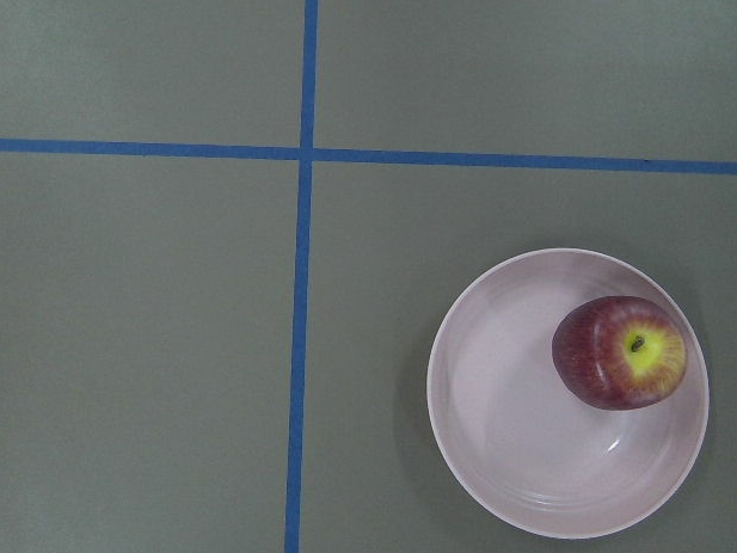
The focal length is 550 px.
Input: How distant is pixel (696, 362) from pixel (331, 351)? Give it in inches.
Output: It comes to 10.4 inches.
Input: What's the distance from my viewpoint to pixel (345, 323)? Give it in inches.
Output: 16.4 inches from the camera.
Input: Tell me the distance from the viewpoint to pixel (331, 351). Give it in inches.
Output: Around 16.3 inches.
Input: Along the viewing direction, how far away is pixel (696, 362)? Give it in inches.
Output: 15.6 inches from the camera.
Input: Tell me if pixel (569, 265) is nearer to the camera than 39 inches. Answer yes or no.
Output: yes
